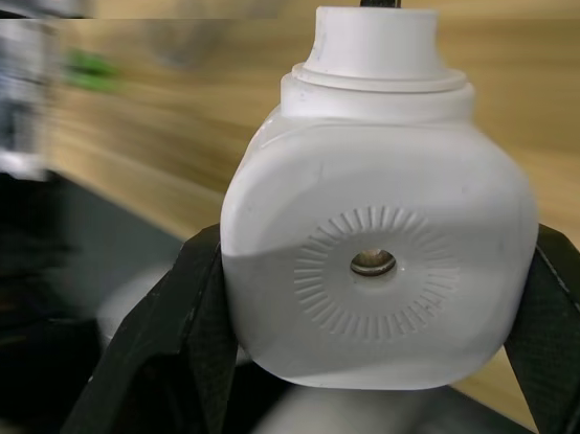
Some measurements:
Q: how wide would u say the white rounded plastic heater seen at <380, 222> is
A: Approx. 5.2 cm
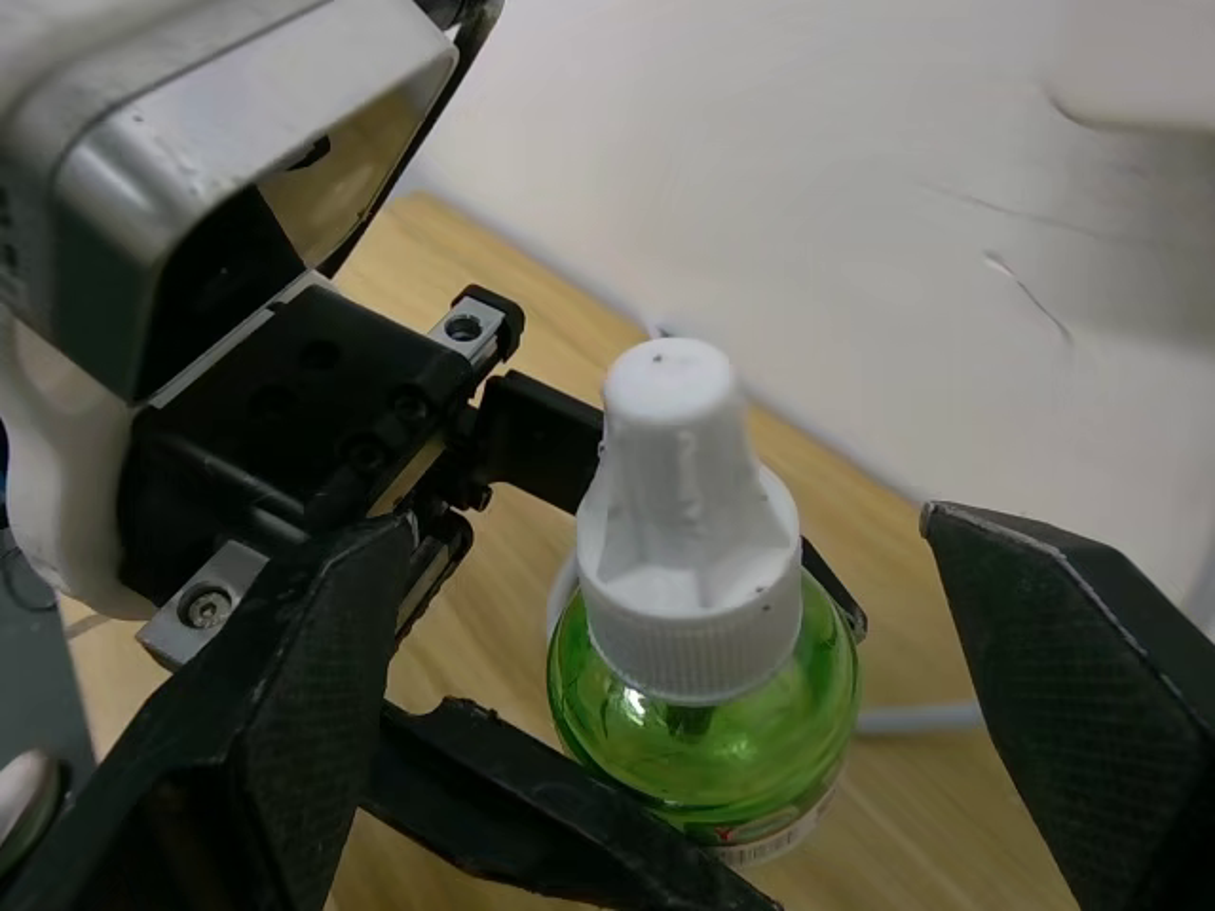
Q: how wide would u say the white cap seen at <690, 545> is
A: Approx. 2.9 cm
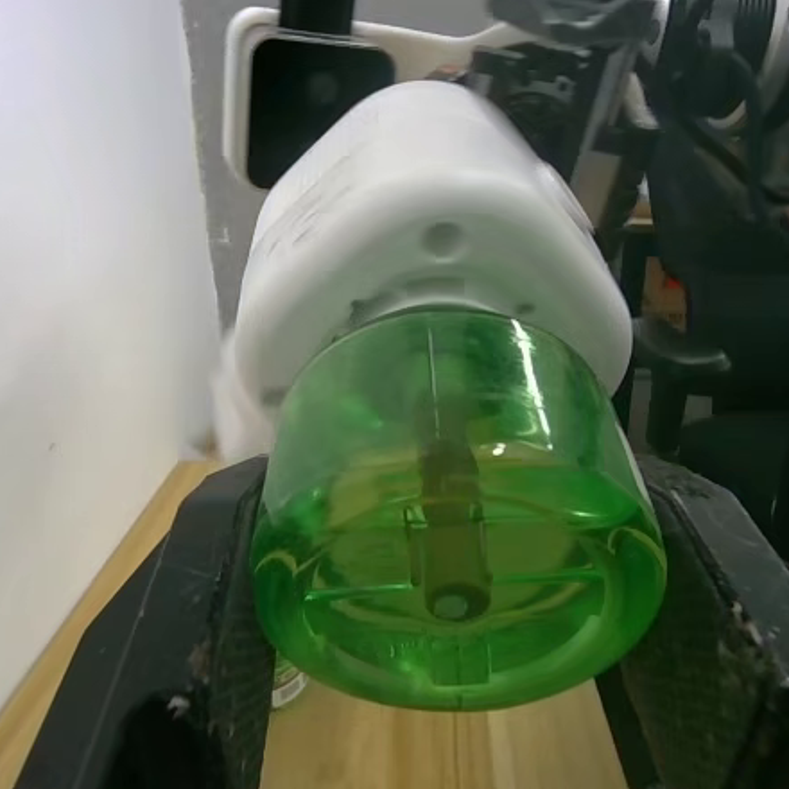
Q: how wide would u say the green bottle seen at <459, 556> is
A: Approx. 3.8 cm
